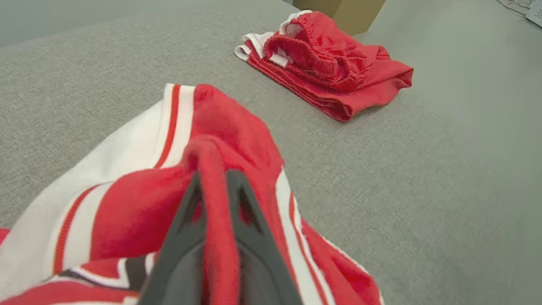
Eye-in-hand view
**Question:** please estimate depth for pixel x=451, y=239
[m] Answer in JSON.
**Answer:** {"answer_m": 0.306}

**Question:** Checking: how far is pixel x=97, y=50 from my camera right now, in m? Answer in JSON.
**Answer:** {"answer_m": 0.275}

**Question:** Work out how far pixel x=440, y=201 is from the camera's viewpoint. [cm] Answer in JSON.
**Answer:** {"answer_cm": 32.9}

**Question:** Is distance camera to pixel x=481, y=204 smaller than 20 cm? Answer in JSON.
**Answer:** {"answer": false}

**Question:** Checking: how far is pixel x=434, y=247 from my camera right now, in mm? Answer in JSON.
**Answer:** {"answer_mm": 291}

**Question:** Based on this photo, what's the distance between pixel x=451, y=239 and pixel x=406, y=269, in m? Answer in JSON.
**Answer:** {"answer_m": 0.066}

